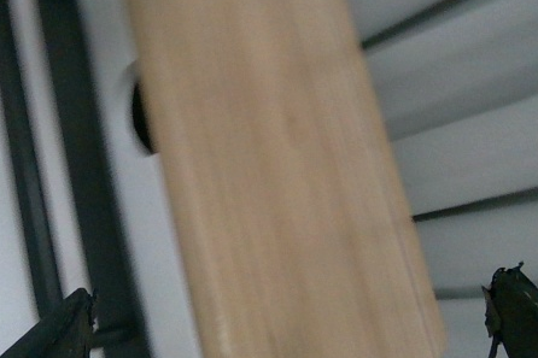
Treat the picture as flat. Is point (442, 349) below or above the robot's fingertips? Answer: Below
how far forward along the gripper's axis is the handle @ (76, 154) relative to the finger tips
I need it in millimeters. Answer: ~106 mm
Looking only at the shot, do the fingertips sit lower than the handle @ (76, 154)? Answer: Yes
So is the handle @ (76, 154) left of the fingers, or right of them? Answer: Left
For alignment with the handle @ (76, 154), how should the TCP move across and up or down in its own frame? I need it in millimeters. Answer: Left 74 mm and down 22 mm
